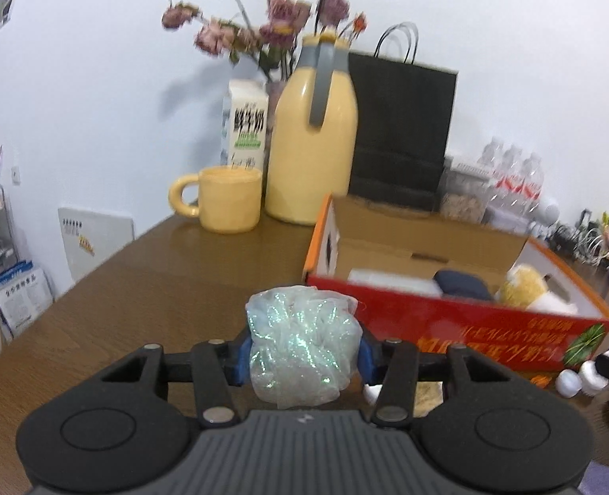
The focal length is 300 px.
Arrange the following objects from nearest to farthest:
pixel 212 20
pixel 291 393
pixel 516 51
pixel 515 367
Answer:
pixel 291 393, pixel 515 367, pixel 212 20, pixel 516 51

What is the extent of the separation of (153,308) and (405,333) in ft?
0.709

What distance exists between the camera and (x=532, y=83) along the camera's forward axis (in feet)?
1.655

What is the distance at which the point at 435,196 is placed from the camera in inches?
22.15

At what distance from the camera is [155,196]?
78.6cm

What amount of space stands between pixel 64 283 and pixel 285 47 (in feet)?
4.297

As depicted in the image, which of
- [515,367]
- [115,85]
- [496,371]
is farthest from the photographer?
[115,85]

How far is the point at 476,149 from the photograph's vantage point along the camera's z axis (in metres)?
0.612

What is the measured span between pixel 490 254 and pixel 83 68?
1.204 meters

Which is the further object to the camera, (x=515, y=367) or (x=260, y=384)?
(x=515, y=367)

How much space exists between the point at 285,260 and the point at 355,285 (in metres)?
0.183

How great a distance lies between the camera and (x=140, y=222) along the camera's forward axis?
0.828 m

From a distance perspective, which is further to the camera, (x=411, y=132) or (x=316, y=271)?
(x=411, y=132)

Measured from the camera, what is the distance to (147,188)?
77.9 centimetres

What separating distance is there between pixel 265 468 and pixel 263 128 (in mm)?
556

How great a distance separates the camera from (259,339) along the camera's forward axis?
0.119 metres

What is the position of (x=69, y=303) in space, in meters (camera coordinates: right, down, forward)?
(-0.235, 0.053, 0.222)

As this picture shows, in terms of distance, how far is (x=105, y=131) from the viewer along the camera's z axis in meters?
0.721

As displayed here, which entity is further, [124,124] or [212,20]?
[124,124]

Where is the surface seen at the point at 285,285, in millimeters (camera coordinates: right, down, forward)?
(-20, 40, 309)

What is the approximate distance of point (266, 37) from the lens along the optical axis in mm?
416

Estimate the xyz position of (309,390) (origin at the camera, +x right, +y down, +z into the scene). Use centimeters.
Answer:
(0.2, 5.9, 11.3)

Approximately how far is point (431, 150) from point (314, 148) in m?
0.261
